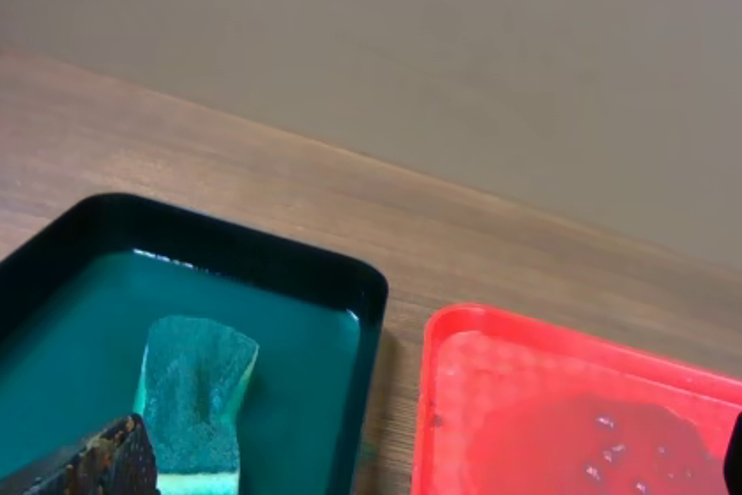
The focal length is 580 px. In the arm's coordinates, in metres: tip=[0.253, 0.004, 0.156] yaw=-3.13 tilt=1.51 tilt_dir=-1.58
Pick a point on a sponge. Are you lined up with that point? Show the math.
Sponge: pixel (198, 391)
Going straight down, the gripper lands: below the image
Offset right in the image ~ -0.069 m
Offset up in the image ~ 0.127 m
Image right, in the arm's axes = (cos(yaw), sin(yaw)) = (cos(-3.13), sin(-3.13)) = (-1.000, -0.012)
Image up, in the arm's axes = (-sin(yaw), cos(yaw)) = (0.012, -1.000)
Move = offset right * image right + offset up * image up = -0.069 * (-1.000, -0.012) + 0.127 * (0.012, -1.000) = (0.071, -0.126) m
Target = tip + move = (0.253, 0.004) + (0.071, -0.126) = (0.324, -0.122) m
Distance to move = sqrt(0.071**2 + (-0.126)**2) = 0.145 m
Lined up (within 0.02 m)? 0.145 >= 0.02, so no
